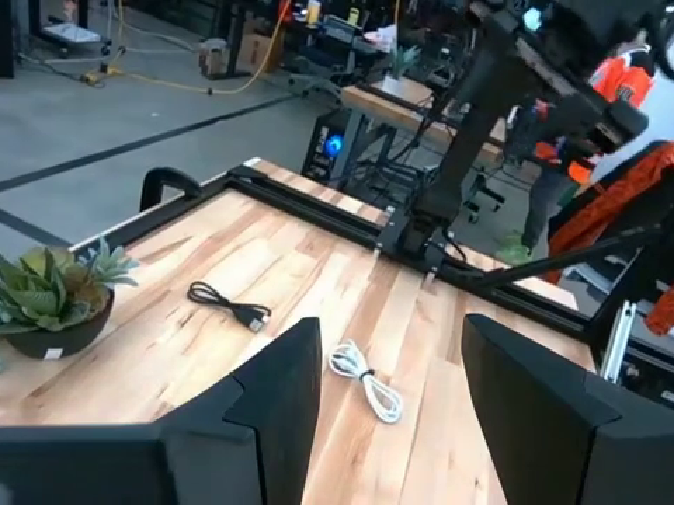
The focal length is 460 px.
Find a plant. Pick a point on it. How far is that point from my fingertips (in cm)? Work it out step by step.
Where the fingertips would meet: pixel (392, 336), depth ≈ 11.0 cm
Plant: pixel (47, 295), depth ≈ 38.4 cm
Forward = object depth − fingertip depth = 38.4 − 11.0 = 27.4 cm
Right of the fingertips ≈ -26.8 cm
Down from the fingertips ≈ 1.4 cm
Distance = √(forward² + right² + down²) = √(27.4² + (-26.8)² + 1.4²) = 38.4 cm
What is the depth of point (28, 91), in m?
2.82
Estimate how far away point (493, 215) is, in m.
3.49
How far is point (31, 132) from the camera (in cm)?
242.9
